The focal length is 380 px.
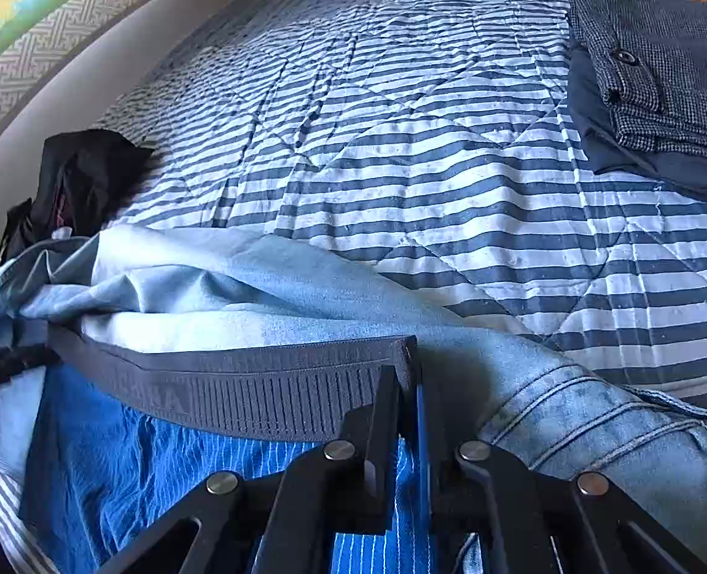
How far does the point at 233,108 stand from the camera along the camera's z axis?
1.403ft

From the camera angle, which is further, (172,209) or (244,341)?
(172,209)

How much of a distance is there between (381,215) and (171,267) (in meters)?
0.14

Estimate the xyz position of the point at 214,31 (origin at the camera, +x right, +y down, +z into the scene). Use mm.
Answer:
(-430, -719, 857)

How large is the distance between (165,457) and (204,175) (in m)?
0.28

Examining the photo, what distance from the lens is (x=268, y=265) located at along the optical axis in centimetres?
19.7

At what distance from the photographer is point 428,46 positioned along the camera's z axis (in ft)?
1.19

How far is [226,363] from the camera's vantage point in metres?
0.15

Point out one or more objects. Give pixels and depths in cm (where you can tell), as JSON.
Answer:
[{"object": "grey waistband", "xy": [258, 393], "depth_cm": 14.6}, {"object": "crumpled black garment", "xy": [74, 184]}, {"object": "striped bedcover", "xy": [406, 129], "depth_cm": 28.5}]

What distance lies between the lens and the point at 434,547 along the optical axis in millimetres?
99

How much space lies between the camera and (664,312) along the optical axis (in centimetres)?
15.2

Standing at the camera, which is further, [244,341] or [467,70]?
[467,70]

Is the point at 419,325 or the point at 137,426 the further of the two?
the point at 137,426

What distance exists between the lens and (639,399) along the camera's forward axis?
0.280ft

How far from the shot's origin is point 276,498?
0.209ft

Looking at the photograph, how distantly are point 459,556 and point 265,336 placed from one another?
11.2 centimetres

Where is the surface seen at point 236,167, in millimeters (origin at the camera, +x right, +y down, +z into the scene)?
(-117, -114, 344)

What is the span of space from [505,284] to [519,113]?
0.509ft
